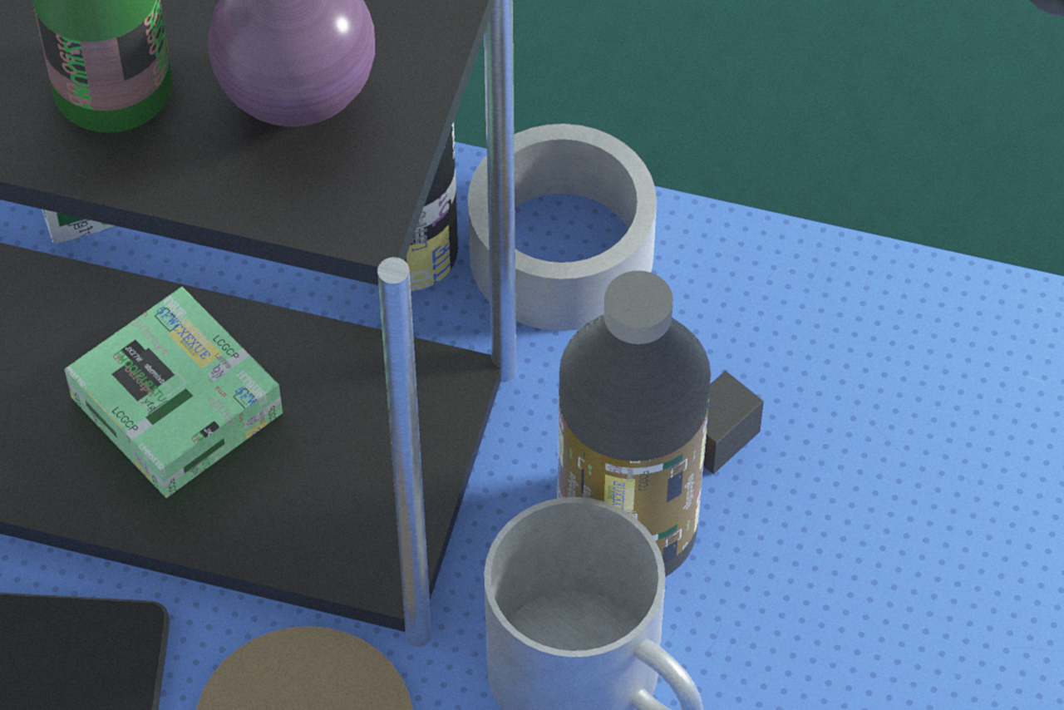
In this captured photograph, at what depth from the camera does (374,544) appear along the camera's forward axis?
4.968 feet

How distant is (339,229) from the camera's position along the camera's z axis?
49.09 inches

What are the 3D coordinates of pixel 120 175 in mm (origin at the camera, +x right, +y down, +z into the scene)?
(-166, -72, 1261)

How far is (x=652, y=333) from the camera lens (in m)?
1.363

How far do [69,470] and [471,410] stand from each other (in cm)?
20.0

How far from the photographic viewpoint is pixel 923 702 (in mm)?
1484

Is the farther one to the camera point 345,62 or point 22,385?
point 22,385

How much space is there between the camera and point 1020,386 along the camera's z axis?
1578 mm

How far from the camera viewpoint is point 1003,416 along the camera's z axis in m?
1.568

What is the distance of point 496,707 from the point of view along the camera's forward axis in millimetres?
1483

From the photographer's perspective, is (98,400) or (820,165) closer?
(98,400)

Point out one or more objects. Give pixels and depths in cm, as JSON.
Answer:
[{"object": "box", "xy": [174, 391], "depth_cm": 152.7}, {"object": "ball", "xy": [292, 56], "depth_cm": 122.3}]

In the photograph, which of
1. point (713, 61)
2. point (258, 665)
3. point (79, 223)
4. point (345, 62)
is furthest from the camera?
point (713, 61)

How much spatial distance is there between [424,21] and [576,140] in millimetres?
307

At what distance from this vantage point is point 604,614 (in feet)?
4.936

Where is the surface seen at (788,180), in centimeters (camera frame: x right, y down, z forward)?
(17.9, -12.2, 219.0)

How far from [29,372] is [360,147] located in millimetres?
361

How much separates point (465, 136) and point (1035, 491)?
79.7 centimetres
